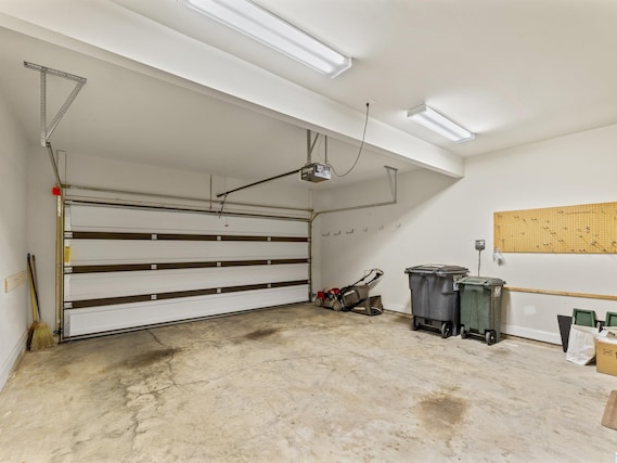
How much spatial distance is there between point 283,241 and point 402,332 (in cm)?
325

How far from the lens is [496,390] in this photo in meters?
2.72

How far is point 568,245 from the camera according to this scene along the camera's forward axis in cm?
401

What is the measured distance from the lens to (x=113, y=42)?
5.81 ft

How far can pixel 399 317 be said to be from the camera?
5.57m

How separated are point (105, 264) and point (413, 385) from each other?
178 inches

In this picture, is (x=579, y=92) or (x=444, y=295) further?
(x=444, y=295)

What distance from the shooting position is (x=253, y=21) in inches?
73.4

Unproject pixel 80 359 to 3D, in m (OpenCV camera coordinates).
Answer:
(-2.66, 1.49, 3.34)

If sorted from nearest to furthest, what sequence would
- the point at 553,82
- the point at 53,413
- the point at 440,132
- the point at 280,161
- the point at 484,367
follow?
the point at 53,413
the point at 553,82
the point at 484,367
the point at 440,132
the point at 280,161

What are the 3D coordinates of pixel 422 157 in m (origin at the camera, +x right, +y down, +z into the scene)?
(1.58, -1.03, 4.20)

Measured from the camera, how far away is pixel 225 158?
4.62 metres

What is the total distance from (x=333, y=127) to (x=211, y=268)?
373cm

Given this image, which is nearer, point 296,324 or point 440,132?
point 440,132

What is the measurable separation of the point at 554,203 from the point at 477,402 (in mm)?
3087

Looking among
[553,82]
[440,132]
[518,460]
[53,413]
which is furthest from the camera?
[440,132]

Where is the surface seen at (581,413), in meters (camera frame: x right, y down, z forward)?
(2.09, 1.40, 2.37)

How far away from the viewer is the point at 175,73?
2.01 m

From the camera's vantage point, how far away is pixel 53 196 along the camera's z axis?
4.07 meters

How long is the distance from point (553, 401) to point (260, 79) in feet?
11.9

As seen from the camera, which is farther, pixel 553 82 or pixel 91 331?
pixel 91 331

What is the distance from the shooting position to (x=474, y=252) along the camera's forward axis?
4.89 meters

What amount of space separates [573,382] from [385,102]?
326cm
